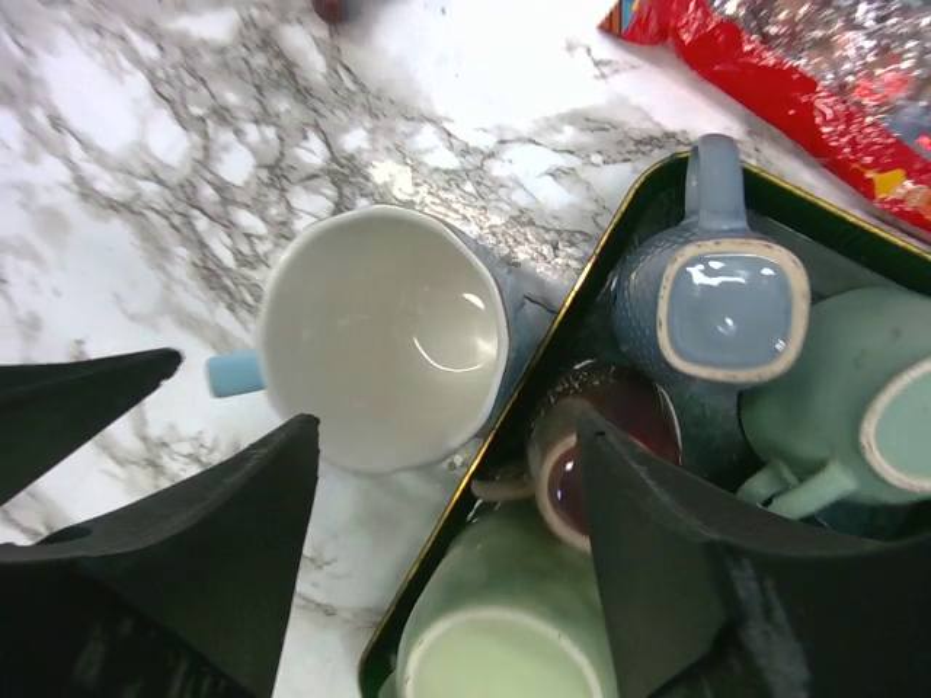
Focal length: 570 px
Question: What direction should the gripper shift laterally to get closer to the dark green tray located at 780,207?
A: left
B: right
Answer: B: right

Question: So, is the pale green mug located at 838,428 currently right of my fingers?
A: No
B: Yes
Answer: B: Yes

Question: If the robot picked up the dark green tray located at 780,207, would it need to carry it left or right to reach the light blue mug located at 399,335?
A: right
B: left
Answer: B: left

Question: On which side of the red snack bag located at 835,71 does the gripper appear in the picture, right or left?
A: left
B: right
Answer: A: left

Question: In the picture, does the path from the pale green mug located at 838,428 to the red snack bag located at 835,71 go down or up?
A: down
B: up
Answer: B: up

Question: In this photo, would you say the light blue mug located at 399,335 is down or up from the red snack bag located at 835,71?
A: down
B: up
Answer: A: down

